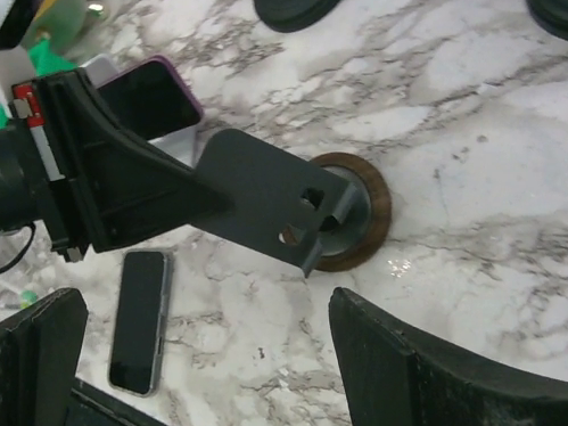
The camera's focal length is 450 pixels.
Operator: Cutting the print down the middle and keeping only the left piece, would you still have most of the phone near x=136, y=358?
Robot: yes
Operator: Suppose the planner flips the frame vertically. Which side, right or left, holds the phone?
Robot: left
